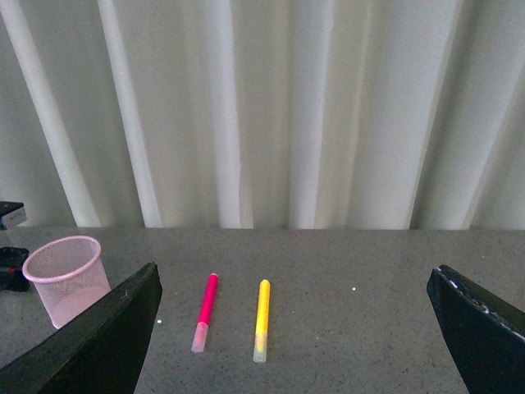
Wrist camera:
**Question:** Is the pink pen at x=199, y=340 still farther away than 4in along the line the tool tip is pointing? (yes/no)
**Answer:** Yes

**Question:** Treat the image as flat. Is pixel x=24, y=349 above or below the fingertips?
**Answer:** Below

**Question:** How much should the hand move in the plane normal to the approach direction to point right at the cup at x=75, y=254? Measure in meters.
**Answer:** Left 0.269m, down 0.221m

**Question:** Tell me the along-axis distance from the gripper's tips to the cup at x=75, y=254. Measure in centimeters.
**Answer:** Approximately 27.6cm

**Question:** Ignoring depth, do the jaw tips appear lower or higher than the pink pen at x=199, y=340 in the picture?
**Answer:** Higher

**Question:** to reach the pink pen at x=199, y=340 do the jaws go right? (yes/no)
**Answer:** No

